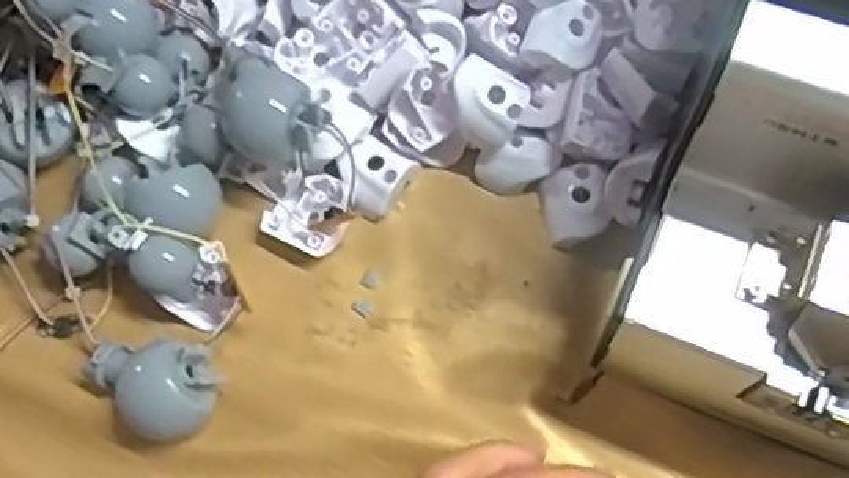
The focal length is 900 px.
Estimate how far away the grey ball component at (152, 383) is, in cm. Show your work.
Opposite edges: (87, 378), (222, 378)
Real size: about 5.2 cm
Apparent size = 222 - 87 = 135 px
Depth = focal length * real size / apparent size = 900 * 5.2 / 135 = 34.7 cm
